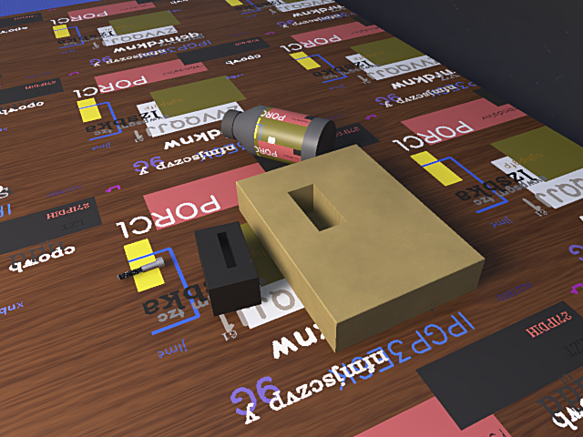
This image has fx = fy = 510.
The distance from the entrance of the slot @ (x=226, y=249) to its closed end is 0.9 cm.
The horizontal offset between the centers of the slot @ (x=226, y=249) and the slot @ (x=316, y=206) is 8.3 cm.
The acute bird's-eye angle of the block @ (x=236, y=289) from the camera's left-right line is 73 deg.
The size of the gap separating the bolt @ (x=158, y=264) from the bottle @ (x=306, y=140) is 15.4 cm.
